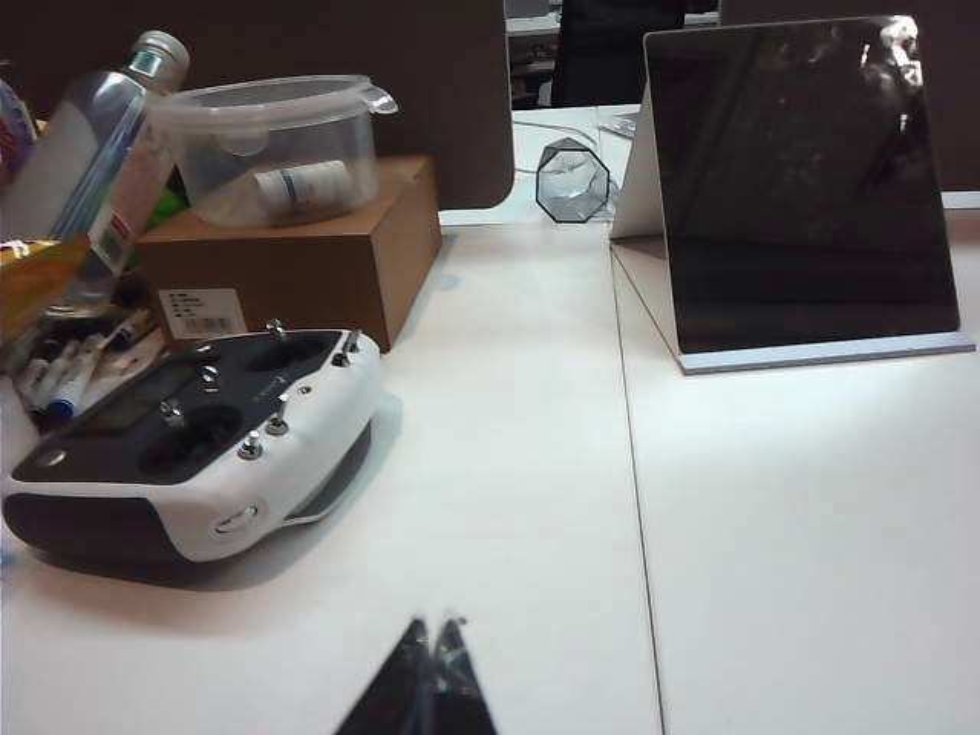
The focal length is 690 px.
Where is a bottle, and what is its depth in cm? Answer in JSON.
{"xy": [94, 175], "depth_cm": 49.6}
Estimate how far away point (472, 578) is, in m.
0.317
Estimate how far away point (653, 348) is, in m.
0.499
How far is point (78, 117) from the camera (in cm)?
50.3
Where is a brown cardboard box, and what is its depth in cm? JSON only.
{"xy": [345, 271], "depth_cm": 49.1}
